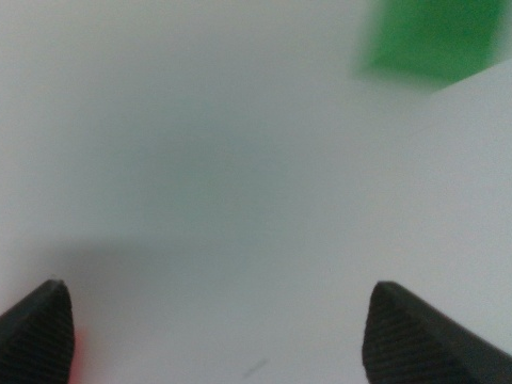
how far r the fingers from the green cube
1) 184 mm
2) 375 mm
1) 184 mm
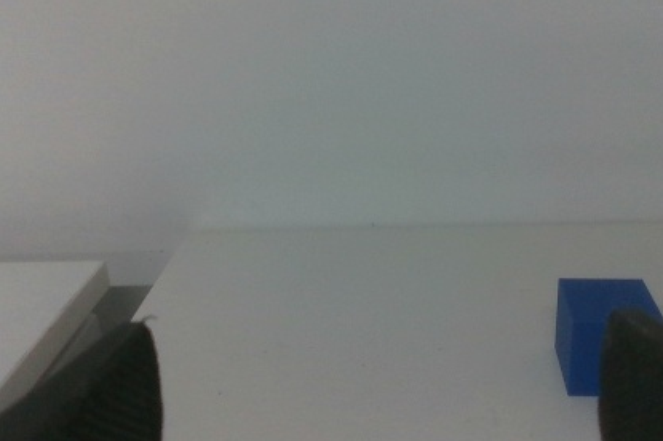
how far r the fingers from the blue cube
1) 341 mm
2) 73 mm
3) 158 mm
1) 341 mm
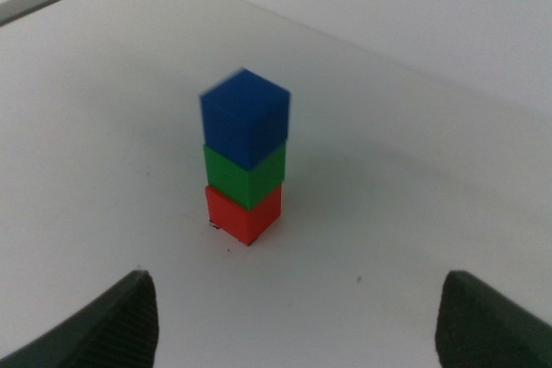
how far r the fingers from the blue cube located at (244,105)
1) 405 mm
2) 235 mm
2) 235 mm
